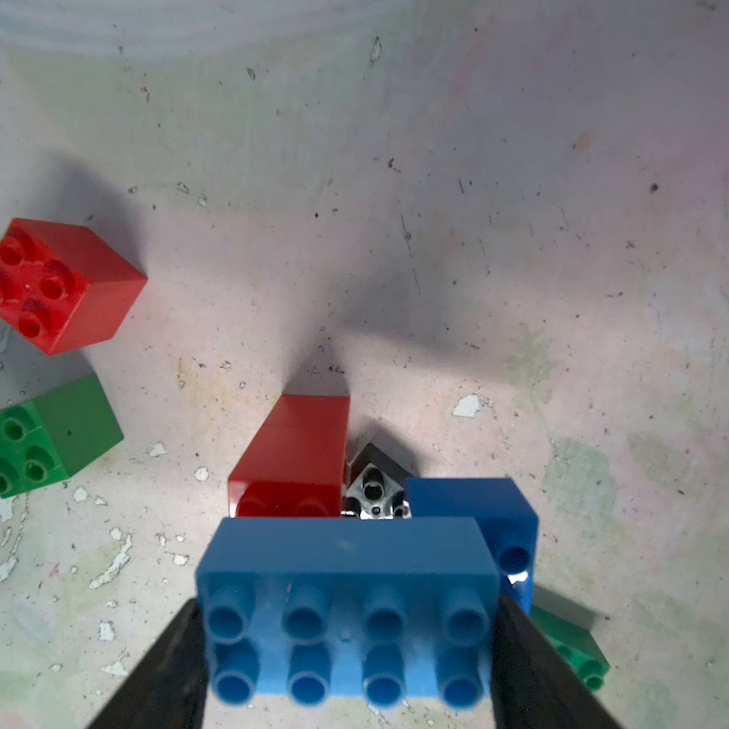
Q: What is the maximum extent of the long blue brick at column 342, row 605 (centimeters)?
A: close to 5.3 cm
